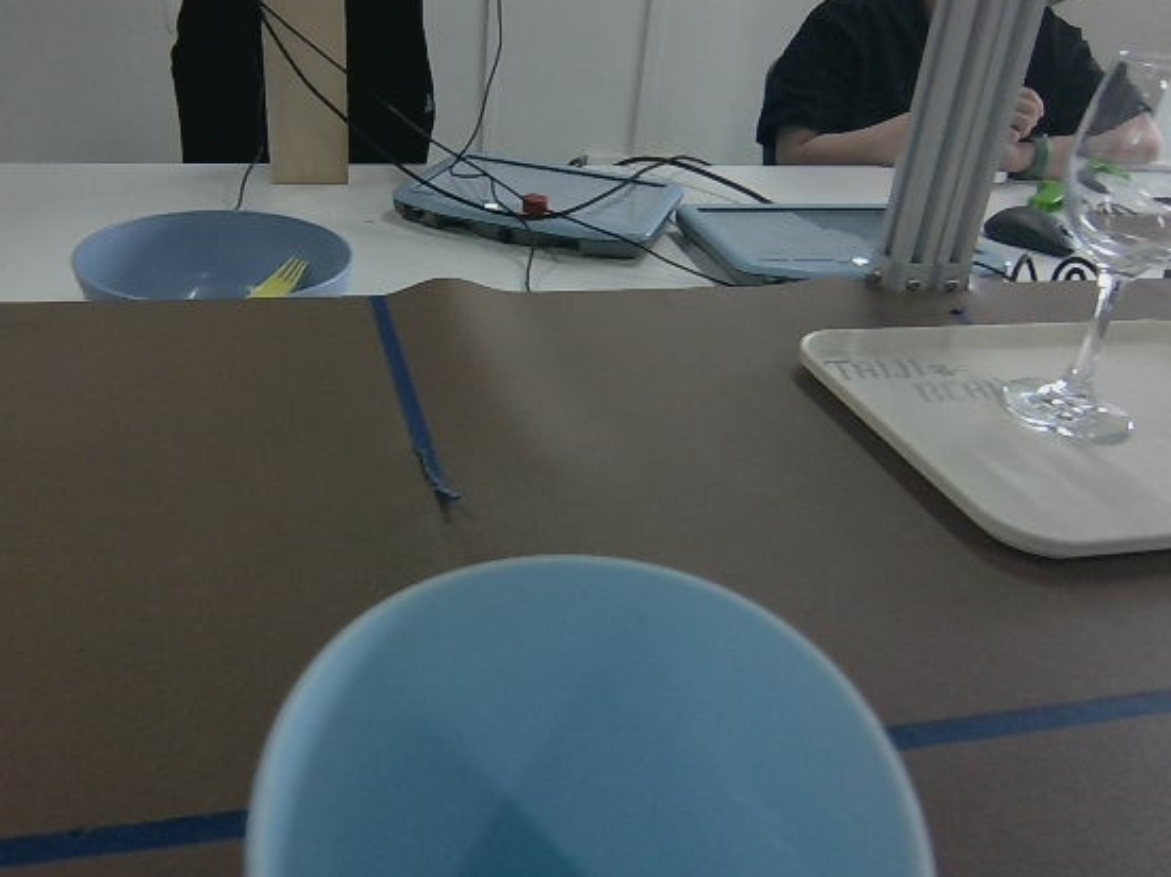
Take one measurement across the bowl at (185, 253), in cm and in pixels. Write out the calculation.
Actual size ≈ 19.6 cm
Edges: (72, 258), (351, 250)
Apparent size = √((351 - 72)² + (258 - 250)²) = 279 px
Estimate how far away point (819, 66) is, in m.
1.572
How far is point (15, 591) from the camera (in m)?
0.376
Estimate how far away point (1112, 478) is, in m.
0.501
